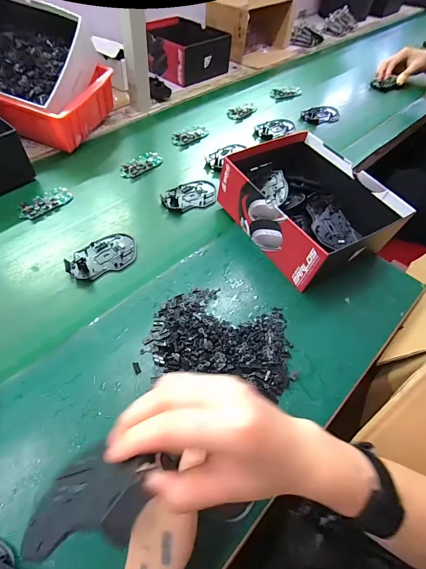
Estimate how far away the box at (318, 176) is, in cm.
49.1
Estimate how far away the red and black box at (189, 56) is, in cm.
84.2
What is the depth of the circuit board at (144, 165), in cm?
60.1
